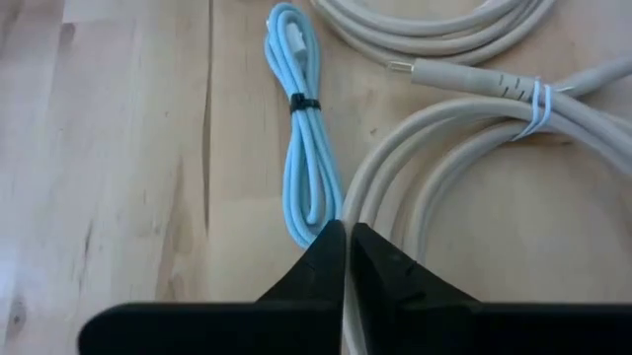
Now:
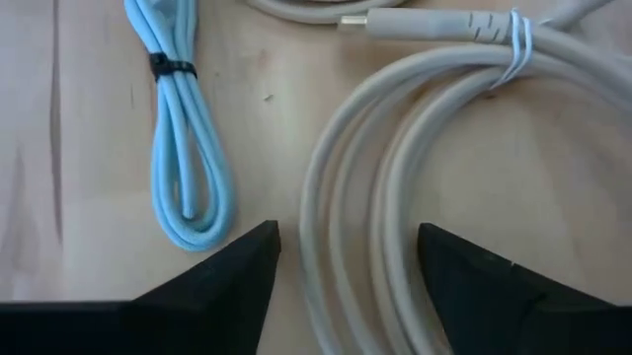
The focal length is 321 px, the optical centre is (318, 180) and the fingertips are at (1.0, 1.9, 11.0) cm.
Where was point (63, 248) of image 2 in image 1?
[209, 238]
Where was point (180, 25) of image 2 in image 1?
[310, 70]
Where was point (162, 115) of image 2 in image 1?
[296, 142]
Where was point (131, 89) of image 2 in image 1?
[264, 116]
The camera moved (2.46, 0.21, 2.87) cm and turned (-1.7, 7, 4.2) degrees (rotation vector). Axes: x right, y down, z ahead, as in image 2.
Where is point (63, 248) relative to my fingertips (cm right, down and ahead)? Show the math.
In image 1: (209, 238)
Lens distortion: small
Without the rotation = (209, 238) rotated by (1.7, -7, -4.2) degrees = (168, 241)
Disparity in x = 168 - 63 = 105 px
Pixels from centre = 168 - 318 = -150 px
Depth = (focal length · move right - pixels from centre · move ahead) / disparity = (321 · 2.46 - (-150) · 2.87) / 105 = (789.66 - (-430.5)) / 105 = 1220.16 / 105 = 11.6 cm
Right of the camera ≈ -9.4 cm
Down from the camera ≈ 2.5 cm
From the fingertips = (right, down, depth) - fingertips = (-9.4, 2.5, 11.6) - (1.0, 1.9, 11.0) = (-10.4, 0.6, 0.6) cm
Would closing now pinch that exact spot? no
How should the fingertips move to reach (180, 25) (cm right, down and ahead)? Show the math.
In image 1: (310, 70)
Lens distortion: small
Without the rotation = (310, 70) rotated by (1.7, -7, -4.2) degrees = (262, 60)
Disparity in x = 262 - 180 = 82 px
Pixels from centre = 262 - 318 = -56 px
Depth = (focal length · move right - pixels from centre · move ahead) / disparity = (321 · 2.46 - (-56) · 2.87) / 82 = (789.66 - (-160.72)) / 82 = 950.38 / 82 = 11.6 cm
Right of the camera ≈ -5.1 cm
Down from the camera ≈ -5.7 cm
From the fingertips = (right, down, depth) - fingertips = (-5.1, -5.7, 11.6) - (1.0, 1.9, 11.0) = (-6.1, -7.6, 0.6) cm
Would closing now pinch that exact spot? no
